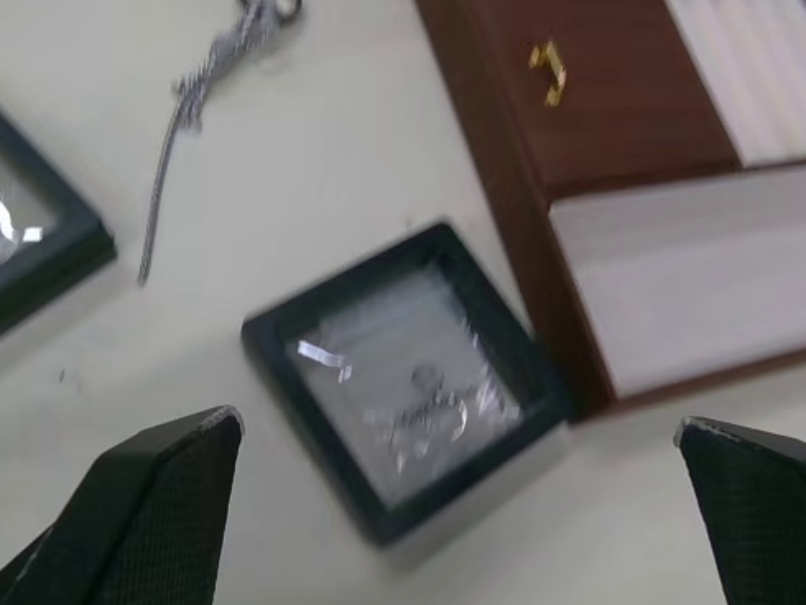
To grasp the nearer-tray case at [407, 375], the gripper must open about 0.070 metres.
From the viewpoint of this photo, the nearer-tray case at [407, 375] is 0.178 metres away.
